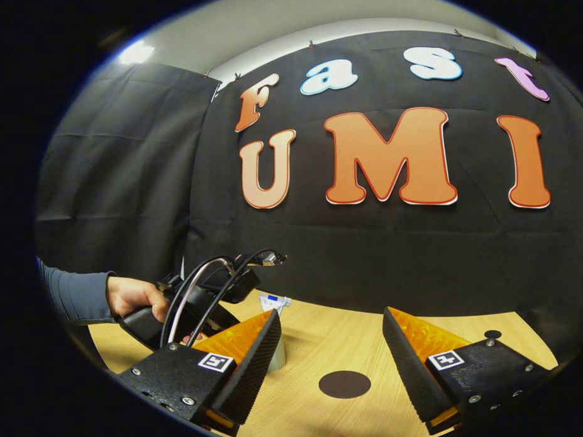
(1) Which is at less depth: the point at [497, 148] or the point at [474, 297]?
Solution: point at [497, 148]
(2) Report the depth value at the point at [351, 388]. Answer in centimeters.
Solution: 23.5
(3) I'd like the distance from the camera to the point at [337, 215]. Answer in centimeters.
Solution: 56.5
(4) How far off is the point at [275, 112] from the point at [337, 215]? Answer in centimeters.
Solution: 52.7
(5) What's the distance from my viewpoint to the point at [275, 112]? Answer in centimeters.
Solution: 72.6
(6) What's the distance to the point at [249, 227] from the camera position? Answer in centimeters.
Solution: 81.0
